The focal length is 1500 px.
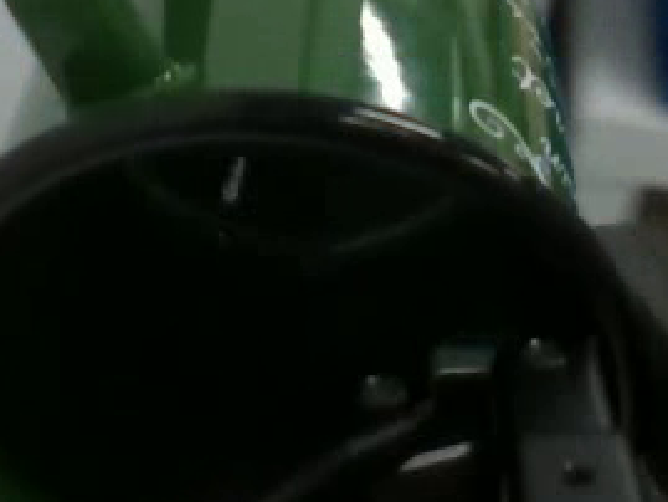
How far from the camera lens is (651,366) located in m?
0.158

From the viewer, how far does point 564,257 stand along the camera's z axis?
0.153 m

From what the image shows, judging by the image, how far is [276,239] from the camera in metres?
0.219

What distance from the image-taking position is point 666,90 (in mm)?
891
